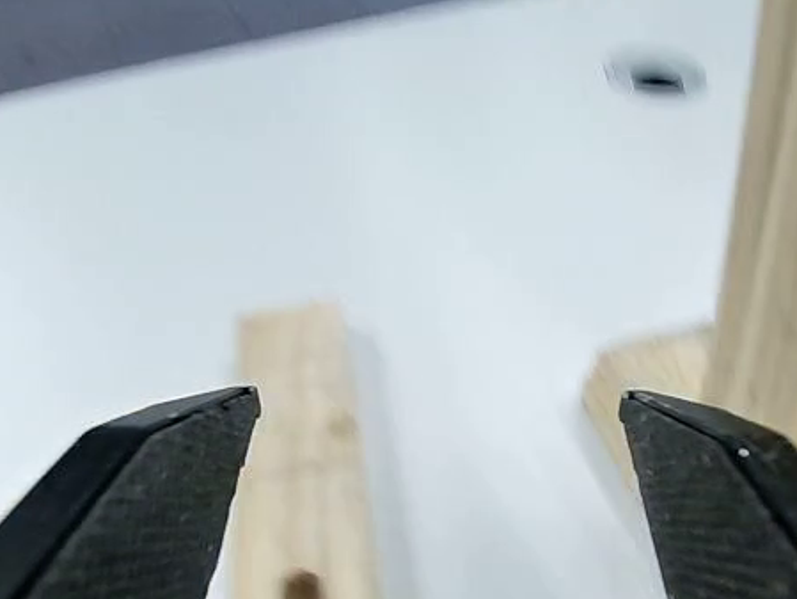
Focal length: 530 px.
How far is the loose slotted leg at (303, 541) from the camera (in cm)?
13.7
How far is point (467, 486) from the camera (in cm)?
16.3
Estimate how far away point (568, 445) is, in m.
0.17
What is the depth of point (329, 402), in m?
0.17
